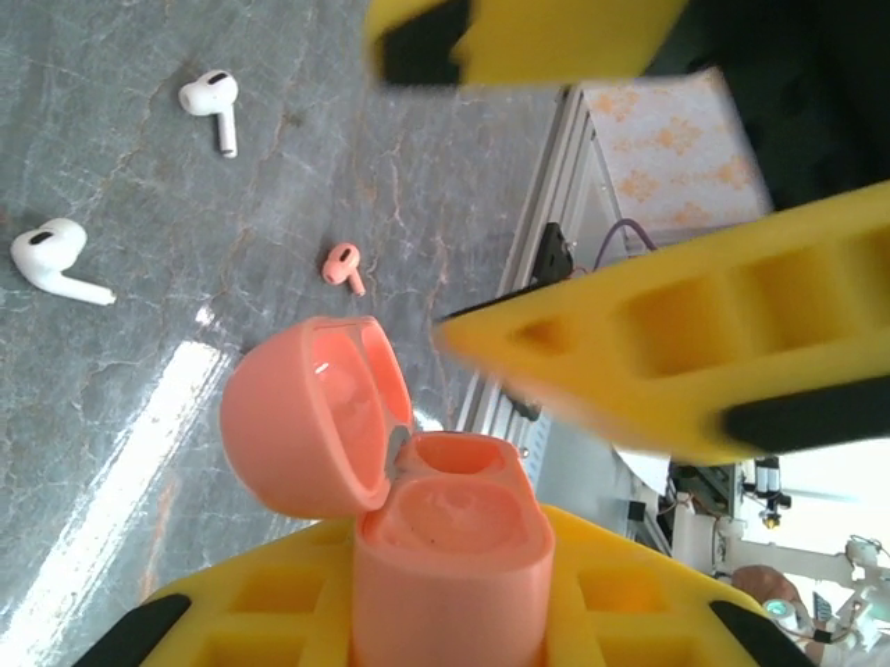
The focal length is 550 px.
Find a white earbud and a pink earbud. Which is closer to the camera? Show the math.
White earbud: at (45, 250), depth ≈ 16.4 cm
Pink earbud: at (341, 264), depth ≈ 28.1 cm
Comparison: 16.4 < 28.1
Answer: white earbud
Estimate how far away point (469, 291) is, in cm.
42.1
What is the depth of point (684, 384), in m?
0.061
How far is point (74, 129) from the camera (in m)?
0.184
